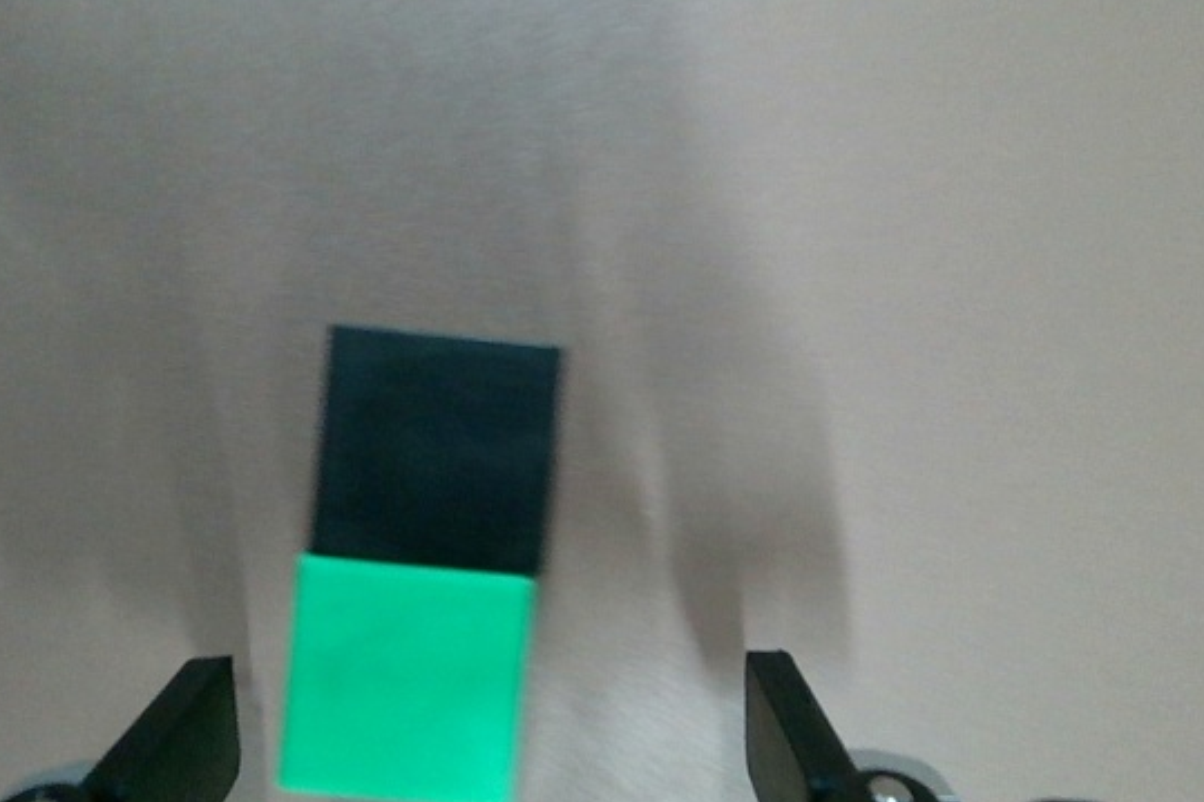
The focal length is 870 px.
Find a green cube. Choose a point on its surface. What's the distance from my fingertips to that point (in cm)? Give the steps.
Where the fingertips would meet: at (491, 669), depth ≈ 16.4 cm
Green cube: at (412, 653), depth ≈ 12.6 cm
Forward = object depth - fingertip depth = 12.6 - 16.4 = -3.8 cm
Right of the fingertips ≈ -0.9 cm
Down from the fingertips ≈ -1.6 cm
Total distance = √(forward² + right² + down²) = √((-3.8)² + (-0.9)² + (-1.6)²) = 4.2 cm
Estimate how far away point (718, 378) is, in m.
0.160
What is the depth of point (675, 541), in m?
0.160
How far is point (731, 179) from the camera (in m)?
0.161
